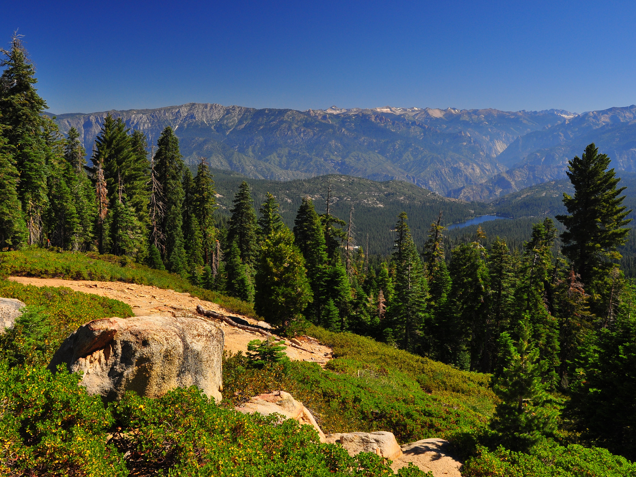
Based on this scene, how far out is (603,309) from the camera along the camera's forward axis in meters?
28.9

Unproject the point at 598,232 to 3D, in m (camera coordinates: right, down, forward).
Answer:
(24.22, -0.46, 28.44)

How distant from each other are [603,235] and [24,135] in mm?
48817

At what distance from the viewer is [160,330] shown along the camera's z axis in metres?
8.24

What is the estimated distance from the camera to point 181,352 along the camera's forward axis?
8.38 meters

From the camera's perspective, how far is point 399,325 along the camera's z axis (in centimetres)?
3539

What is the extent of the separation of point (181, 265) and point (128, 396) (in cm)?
3575

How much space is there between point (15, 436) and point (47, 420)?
0.49 meters

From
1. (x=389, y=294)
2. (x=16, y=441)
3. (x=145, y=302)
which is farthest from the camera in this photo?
(x=389, y=294)

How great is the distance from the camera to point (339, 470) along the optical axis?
681 centimetres

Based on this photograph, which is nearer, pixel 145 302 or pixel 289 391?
pixel 289 391

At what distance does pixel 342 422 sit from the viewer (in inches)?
449

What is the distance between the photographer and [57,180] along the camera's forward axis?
32553mm

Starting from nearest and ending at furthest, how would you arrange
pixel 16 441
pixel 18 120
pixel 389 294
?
pixel 16 441 → pixel 18 120 → pixel 389 294

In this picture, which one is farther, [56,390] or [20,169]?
[20,169]

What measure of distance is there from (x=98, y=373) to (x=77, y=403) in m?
1.65

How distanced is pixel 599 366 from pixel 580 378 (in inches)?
145

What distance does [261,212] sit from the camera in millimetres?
41195

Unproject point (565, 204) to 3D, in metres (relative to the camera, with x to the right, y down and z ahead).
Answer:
(23.02, -3.13, 30.71)

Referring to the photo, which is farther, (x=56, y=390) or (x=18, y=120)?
(x=18, y=120)

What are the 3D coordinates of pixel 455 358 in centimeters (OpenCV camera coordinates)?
(1516, 1326, 3636)

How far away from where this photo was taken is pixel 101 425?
602 cm

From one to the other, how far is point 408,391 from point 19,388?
15.6 m
